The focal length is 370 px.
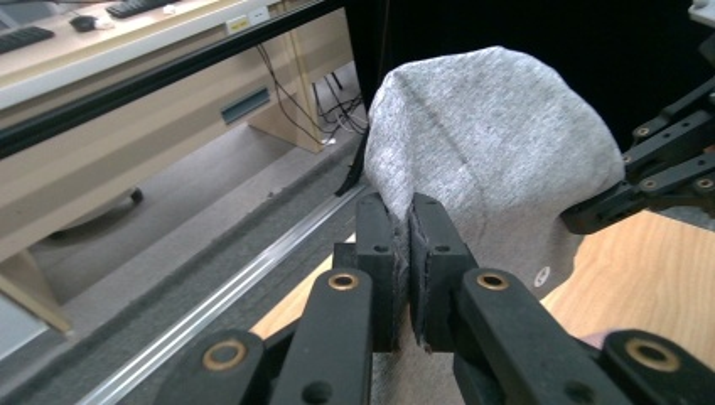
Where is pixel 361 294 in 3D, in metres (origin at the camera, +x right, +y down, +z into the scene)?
(0.001, 0.017, 0.066)

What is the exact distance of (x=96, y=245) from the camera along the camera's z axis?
1.457 metres

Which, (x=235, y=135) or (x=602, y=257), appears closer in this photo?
(x=602, y=257)

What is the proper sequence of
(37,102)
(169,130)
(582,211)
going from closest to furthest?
(582,211) → (37,102) → (169,130)

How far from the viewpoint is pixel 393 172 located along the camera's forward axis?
0.326ft

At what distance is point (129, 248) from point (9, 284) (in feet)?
1.364

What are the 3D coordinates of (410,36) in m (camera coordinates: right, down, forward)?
(0.187, -0.594, 1.302)

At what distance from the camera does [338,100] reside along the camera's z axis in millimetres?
2076

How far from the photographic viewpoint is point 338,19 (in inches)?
61.26

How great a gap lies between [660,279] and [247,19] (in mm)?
1276

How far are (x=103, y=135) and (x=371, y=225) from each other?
1.242m

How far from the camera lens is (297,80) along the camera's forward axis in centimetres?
151.9

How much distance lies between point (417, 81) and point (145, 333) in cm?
129.8

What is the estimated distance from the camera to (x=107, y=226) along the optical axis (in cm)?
153.0

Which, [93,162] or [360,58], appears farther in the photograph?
[360,58]

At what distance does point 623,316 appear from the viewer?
0.376 m

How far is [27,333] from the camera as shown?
1.081 m
